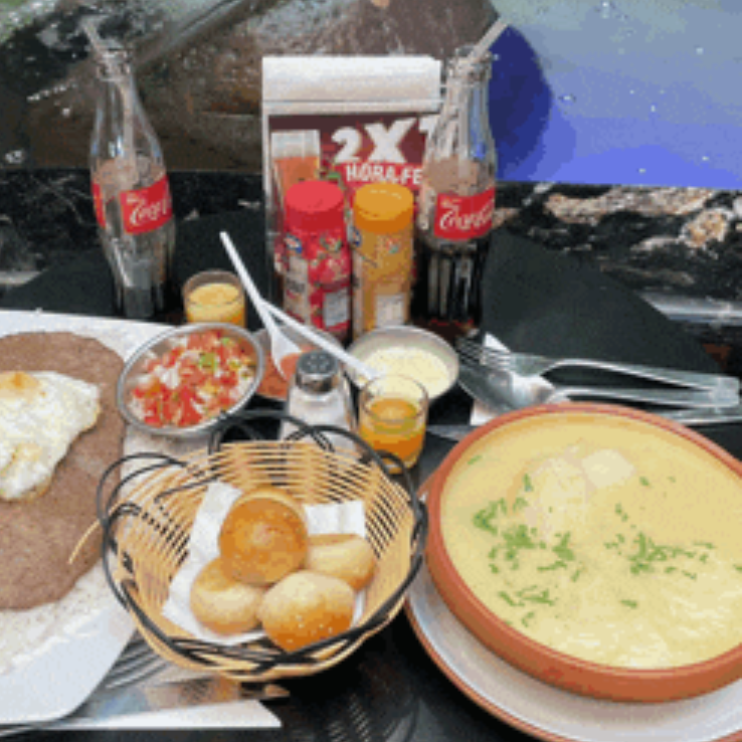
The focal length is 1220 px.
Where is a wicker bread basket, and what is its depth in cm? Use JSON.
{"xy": [288, 466], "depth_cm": 78.5}
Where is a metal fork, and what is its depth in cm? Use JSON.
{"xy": [628, 369], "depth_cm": 90.3}
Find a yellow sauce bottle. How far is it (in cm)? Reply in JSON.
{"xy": [381, 254], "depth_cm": 89.1}
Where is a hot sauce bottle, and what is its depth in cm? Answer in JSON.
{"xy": [318, 257], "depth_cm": 89.4}
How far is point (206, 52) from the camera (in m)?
1.539
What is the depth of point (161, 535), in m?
0.747
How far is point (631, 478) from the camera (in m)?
0.772
